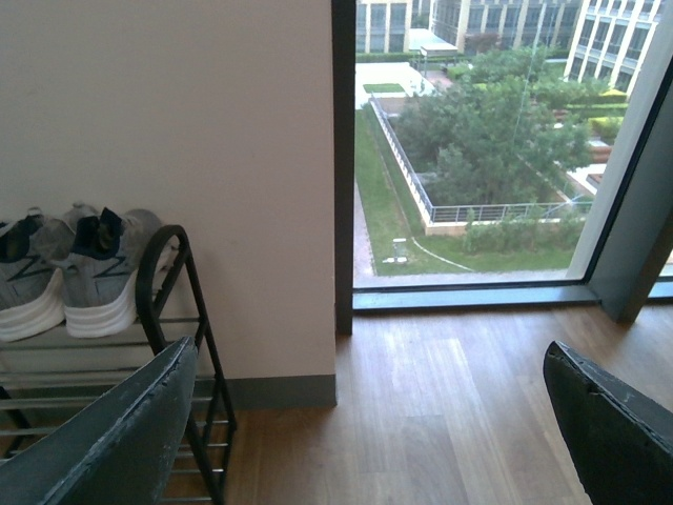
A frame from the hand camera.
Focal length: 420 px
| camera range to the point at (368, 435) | 92 cm. |
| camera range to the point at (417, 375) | 107 cm. |
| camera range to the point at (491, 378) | 108 cm. |
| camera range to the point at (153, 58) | 52 cm. |
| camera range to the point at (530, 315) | 127 cm. |
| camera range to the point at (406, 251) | 115 cm. |
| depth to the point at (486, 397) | 103 cm. |
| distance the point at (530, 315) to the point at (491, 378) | 31 cm. |
